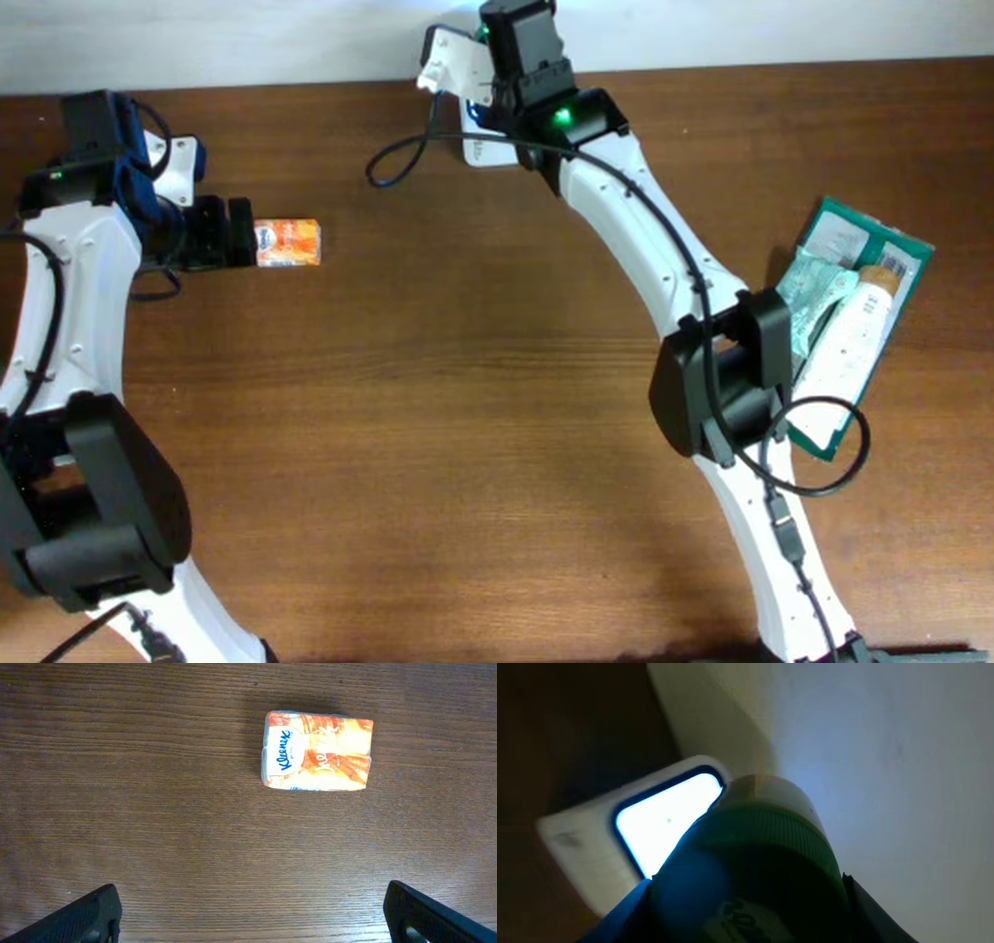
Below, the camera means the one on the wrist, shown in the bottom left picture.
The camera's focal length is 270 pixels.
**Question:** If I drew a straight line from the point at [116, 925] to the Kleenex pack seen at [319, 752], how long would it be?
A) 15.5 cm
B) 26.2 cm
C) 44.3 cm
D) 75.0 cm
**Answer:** A

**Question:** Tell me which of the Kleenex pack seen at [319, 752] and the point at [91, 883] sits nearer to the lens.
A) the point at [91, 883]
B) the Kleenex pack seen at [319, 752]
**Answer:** B

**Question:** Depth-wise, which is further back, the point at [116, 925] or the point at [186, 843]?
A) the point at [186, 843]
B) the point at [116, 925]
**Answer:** A

